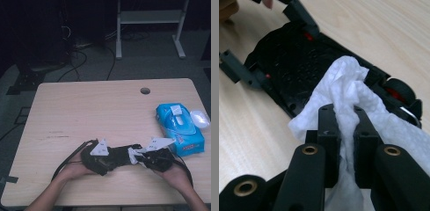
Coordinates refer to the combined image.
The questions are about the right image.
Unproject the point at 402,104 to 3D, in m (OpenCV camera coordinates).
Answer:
(0.041, -0.001, 0.101)

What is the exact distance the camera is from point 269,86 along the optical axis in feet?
0.476

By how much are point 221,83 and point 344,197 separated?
156 mm

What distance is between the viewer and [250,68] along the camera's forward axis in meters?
0.157

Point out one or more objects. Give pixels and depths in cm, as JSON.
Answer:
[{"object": "wet wipe", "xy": [354, 100], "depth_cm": 9.0}]

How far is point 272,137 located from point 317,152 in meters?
0.091

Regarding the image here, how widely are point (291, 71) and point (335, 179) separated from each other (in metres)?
0.094

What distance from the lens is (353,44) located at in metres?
0.206

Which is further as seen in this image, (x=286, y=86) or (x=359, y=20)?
(x=359, y=20)

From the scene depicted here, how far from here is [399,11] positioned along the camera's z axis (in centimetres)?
23.8

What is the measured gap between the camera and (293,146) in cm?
14.4

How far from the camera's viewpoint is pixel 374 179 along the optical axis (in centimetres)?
6.8

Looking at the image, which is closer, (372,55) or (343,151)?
(343,151)

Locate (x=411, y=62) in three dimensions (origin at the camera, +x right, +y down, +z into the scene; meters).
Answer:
(0.087, -0.042, 0.191)

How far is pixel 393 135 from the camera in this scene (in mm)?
86

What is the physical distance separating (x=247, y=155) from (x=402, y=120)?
11.0 cm

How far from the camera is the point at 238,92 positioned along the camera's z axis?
172 millimetres
